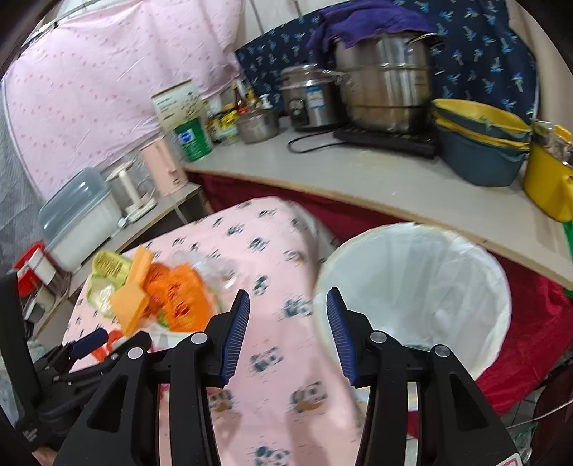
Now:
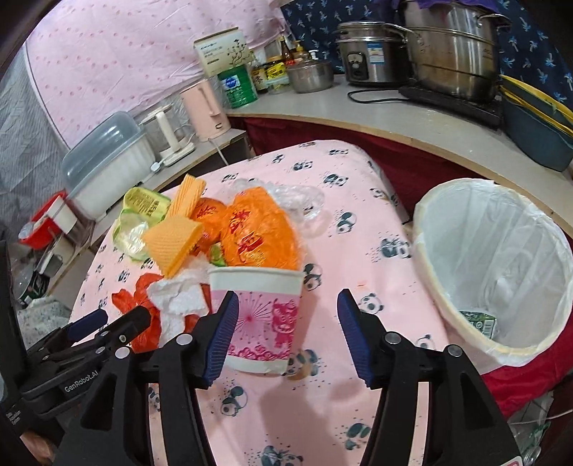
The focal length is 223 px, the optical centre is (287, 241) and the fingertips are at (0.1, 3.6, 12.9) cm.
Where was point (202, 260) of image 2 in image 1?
[152, 321]
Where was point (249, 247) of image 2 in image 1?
[182, 312]
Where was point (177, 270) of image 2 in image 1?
[133, 330]
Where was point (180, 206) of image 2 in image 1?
[136, 274]
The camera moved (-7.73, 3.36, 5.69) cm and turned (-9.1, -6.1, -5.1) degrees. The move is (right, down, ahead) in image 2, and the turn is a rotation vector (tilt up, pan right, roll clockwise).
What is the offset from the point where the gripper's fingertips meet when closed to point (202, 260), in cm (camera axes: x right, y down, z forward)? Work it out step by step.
Match in image 1: (152, 321)
Lens distortion: too large to triangulate
Depth by eye ≈ 24.0 cm
Right of the camera ≈ -9.7 cm
Down from the camera ≈ 2.2 cm
From the fingertips = (right, down, depth) - fingertips = (-9.7, 2.2, 24.0) - (0.1, 3.6, 12.9) = (-9.8, -1.4, 11.1) cm
Between the fingers? no
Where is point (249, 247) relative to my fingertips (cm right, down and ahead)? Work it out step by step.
Match in image 1: (182, 312)
Lens distortion: too large to triangulate
Depth by eye ≈ 22.5 cm
Right of the camera = (x - centre x) * depth / focal length = (249 - 287) * 22.5 / 223 = -3.8 cm
Down from the camera = (y - centre y) * depth / focal length = (247 - 241) * 22.5 / 223 = 0.6 cm
From the fingertips = (right, down, depth) - fingertips = (-3.8, 0.6, 22.5) - (0.1, 3.6, 12.9) = (-3.9, -3.0, 9.6) cm
Between the fingers? no
